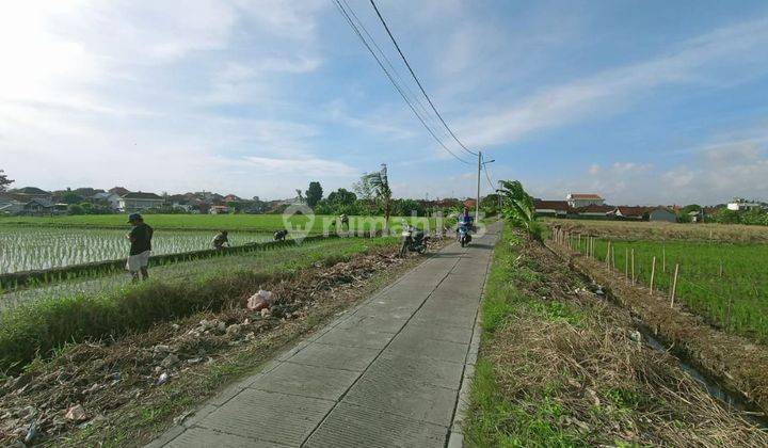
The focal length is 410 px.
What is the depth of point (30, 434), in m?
3.07
